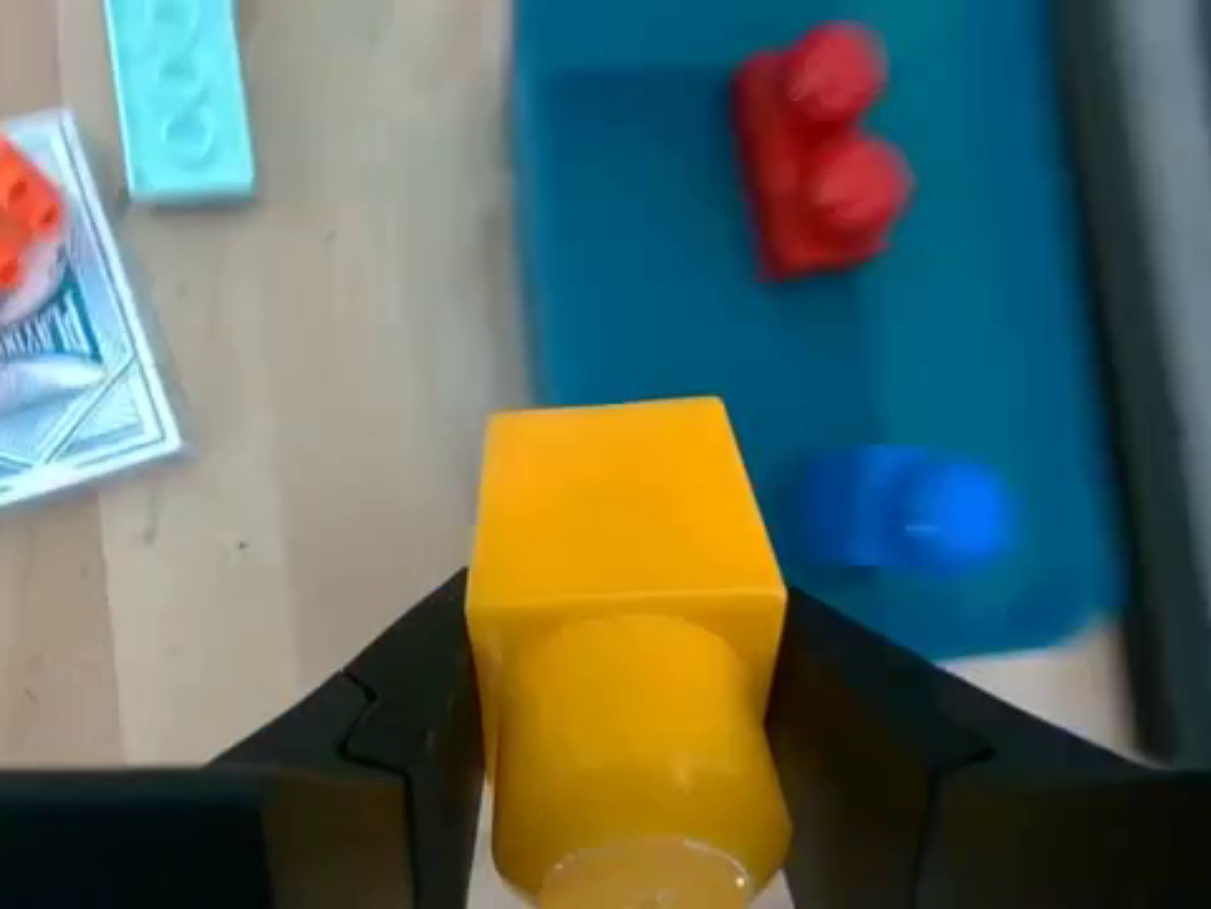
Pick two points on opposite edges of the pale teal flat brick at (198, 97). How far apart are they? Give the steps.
Actual span ≈ 3.3 cm
Edges: (117, 108), (245, 92)
Span in pixels = √((245 - 117)² + (108 - 92)²) = 129 px
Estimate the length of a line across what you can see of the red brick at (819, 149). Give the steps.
Actual span ≈ 3.9 cm
Edges: (740, 168), (875, 137)
Span in pixels = √((875 - 740)² + (168 - 137)²) = 139 px
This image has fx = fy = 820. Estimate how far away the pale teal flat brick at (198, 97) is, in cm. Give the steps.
Depth = focal length · actual span / span in pixels = 820 · 3.3 / 129 = 21.0 cm
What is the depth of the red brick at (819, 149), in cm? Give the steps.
Depth = focal length · actual span / span in pixels = 820 · 3.9 / 139 = 23.0 cm
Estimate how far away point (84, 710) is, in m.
0.211
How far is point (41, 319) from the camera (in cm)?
19.9
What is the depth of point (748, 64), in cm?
23.6
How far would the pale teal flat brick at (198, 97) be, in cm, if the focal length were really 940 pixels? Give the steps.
Depth = focal length · actual span / span in pixels = 940 · 3.3 / 129 = 24.0 cm
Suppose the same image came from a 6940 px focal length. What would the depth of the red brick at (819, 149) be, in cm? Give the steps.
Depth = focal length · actual span / span in pixels = 6940 · 3.9 / 139 = 194.7 cm
